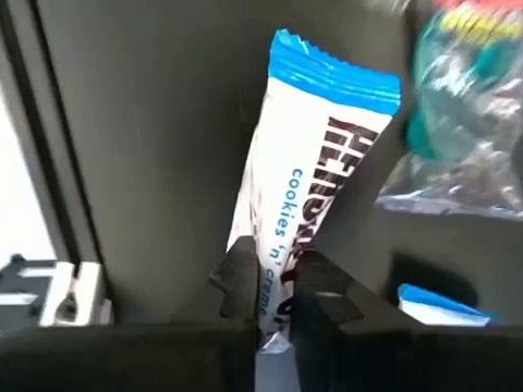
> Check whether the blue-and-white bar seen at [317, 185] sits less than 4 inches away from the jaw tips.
yes
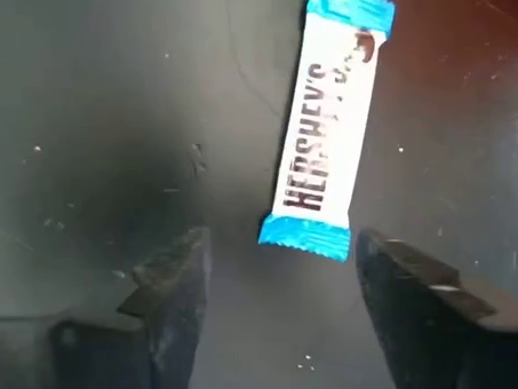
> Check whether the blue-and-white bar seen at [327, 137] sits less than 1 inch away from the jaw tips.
no
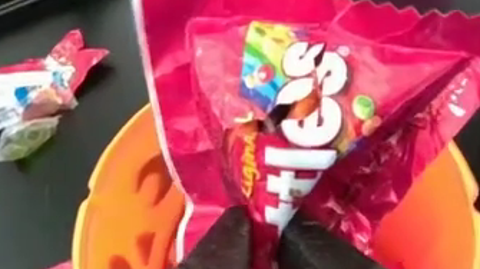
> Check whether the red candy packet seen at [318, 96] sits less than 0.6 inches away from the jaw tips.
no
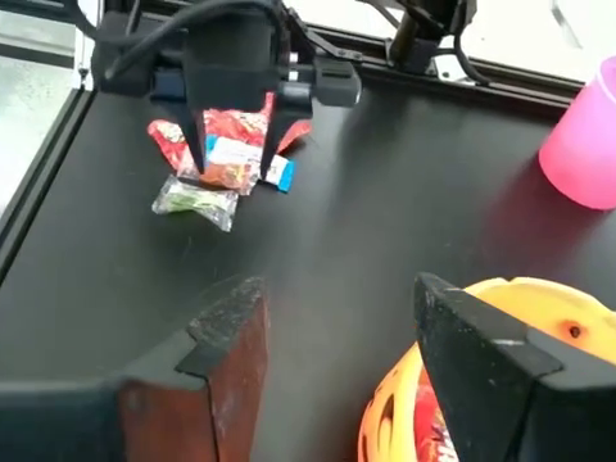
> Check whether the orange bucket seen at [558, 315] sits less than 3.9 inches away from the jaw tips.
no
